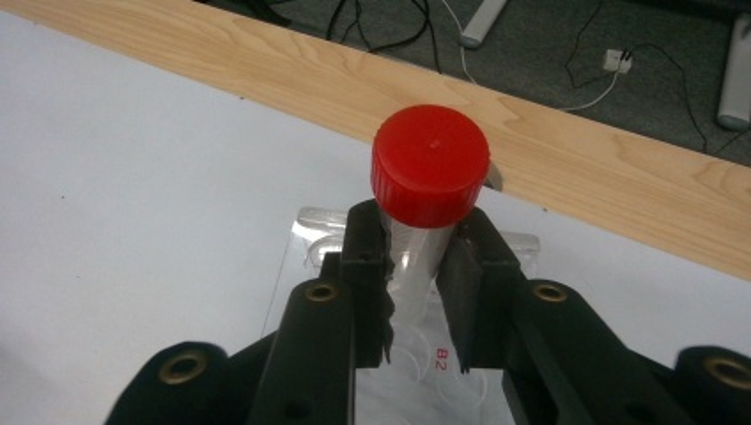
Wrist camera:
is the red cap over 3 cm wide
Write 1 for yes and 0 for no.
0
How far away from the viewer does the red cap sit? No need to be exact.
approximately 6 cm
